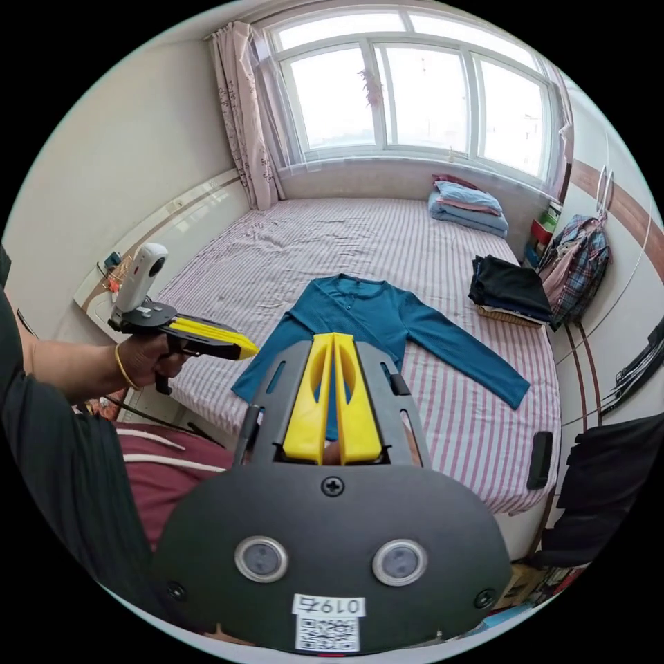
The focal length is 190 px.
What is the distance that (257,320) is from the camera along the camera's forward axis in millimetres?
844

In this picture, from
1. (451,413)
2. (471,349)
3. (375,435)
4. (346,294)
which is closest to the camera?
(375,435)

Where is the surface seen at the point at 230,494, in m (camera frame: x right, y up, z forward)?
(-0.030, -0.045, 0.040)

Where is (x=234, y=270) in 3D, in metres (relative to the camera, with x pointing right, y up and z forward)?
(-0.656, 0.443, 1.137)

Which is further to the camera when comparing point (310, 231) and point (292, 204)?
point (292, 204)

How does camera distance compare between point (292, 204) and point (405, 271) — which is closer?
point (405, 271)

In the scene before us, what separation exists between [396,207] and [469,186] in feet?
2.147

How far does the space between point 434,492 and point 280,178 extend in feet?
7.930

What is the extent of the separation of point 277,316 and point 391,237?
32.34 inches

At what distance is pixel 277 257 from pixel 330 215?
0.630 metres

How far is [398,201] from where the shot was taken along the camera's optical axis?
142.2 cm

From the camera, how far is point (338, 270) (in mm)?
943

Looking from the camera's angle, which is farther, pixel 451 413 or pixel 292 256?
pixel 292 256

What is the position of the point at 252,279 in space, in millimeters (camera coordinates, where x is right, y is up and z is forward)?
(-471, 333, 1035)

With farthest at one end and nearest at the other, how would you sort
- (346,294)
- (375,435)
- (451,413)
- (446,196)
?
(446,196) → (346,294) → (451,413) → (375,435)

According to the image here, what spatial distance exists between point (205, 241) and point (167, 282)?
1.665 ft

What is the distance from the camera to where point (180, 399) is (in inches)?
27.01

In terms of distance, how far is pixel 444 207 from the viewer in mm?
1053

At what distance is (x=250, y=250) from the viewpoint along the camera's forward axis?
125.3 cm

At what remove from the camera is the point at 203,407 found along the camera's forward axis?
0.636 meters

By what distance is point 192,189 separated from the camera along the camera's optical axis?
1.112 metres

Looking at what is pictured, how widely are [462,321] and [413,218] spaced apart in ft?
3.114

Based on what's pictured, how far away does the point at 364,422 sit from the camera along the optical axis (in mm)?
70
